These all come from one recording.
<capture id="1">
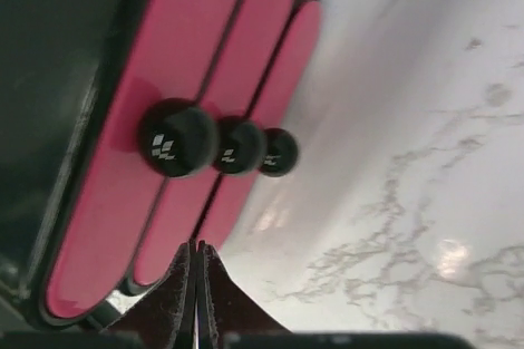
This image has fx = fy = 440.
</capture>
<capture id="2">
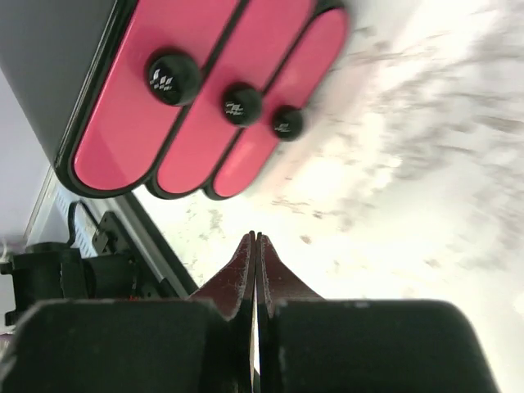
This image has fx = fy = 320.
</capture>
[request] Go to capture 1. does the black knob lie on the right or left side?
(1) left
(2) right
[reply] (1) left
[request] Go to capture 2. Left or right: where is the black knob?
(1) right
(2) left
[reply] (2) left
